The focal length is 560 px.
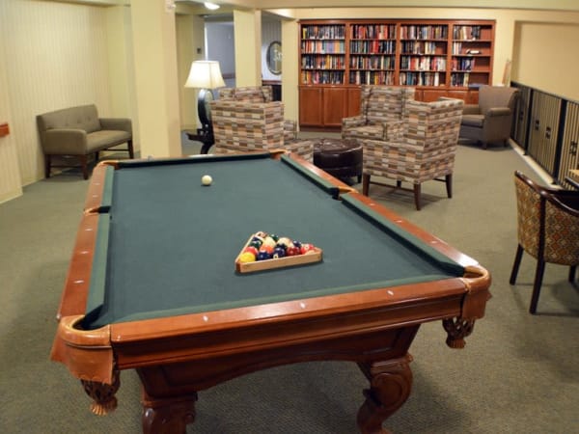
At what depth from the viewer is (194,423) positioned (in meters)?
2.44

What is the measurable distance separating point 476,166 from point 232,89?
11.8 ft

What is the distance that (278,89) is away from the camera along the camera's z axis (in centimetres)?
1478

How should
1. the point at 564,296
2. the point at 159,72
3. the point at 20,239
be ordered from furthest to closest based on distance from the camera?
the point at 159,72 > the point at 20,239 > the point at 564,296

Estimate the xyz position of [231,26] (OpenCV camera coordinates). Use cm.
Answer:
(-179, -585, 1712)

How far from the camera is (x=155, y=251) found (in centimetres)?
221

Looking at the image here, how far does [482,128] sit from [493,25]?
251cm

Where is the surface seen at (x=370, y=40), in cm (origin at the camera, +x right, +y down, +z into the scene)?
(157, -344, 1088)

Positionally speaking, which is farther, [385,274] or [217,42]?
[217,42]

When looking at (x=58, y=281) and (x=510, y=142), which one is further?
(x=510, y=142)

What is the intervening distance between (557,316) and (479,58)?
848cm

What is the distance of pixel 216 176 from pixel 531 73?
10.1m

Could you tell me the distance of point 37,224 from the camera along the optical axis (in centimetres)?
520

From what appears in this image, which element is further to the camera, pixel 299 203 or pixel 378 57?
pixel 378 57

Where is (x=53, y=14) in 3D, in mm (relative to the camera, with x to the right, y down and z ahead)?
(-2999, -2570, 7086)

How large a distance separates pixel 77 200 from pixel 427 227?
367 cm

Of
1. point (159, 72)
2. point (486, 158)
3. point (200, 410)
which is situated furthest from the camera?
point (486, 158)

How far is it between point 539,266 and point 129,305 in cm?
263

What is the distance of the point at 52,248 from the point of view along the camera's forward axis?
15.0ft

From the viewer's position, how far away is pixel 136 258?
7.02 feet

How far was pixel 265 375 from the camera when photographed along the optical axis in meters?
2.79

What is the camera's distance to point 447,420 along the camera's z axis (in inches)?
96.2

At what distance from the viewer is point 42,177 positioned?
7.05 meters
